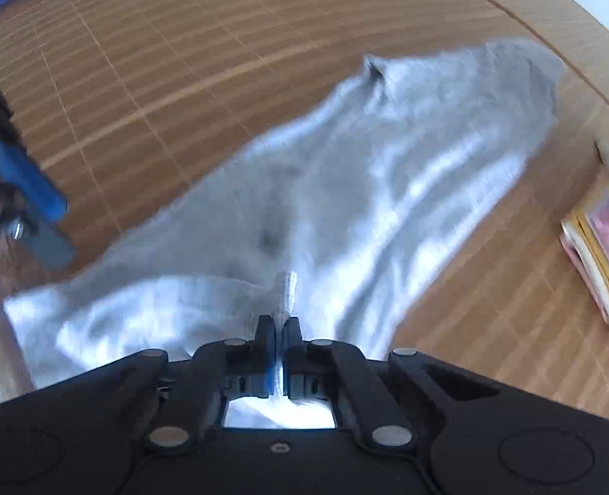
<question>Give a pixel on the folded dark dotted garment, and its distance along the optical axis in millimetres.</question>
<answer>Not in frame.</answer>
<question>Need depth of the grey garment at [384, 169] from the camera. No need to be exact.</question>
<answer>308 mm.</answer>
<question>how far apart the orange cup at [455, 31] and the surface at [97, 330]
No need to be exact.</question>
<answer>Can't see any orange cup.</answer>
